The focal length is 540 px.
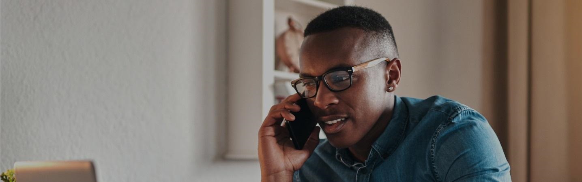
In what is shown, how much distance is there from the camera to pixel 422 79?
3.19 m

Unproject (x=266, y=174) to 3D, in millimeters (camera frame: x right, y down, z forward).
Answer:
(-66, 228, 1453)

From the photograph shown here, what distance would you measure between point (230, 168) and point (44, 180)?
48.3 inches

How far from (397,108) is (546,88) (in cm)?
141

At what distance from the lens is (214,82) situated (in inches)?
84.9

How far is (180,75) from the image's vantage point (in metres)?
2.04

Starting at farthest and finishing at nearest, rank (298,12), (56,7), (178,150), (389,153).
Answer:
1. (298,12)
2. (178,150)
3. (56,7)
4. (389,153)

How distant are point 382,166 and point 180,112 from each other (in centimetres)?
93

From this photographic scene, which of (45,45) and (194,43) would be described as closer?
(45,45)

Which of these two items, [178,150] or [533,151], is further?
[533,151]

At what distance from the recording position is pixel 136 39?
6.22ft

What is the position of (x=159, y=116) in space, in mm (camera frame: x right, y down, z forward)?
(-483, 93, 1968)

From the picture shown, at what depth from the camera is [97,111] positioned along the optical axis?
1.78 meters

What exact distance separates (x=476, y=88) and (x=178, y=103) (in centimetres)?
168

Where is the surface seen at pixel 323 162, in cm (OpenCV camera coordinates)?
(9, 21, 159)

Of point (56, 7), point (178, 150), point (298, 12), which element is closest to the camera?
point (56, 7)

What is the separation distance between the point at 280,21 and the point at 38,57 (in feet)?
3.30

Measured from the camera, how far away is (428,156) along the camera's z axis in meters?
1.29

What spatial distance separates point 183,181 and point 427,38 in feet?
5.92

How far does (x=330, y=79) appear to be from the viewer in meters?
1.34

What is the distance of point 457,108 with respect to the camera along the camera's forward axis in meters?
1.33

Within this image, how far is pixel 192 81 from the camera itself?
2080mm

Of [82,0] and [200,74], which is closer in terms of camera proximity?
[82,0]
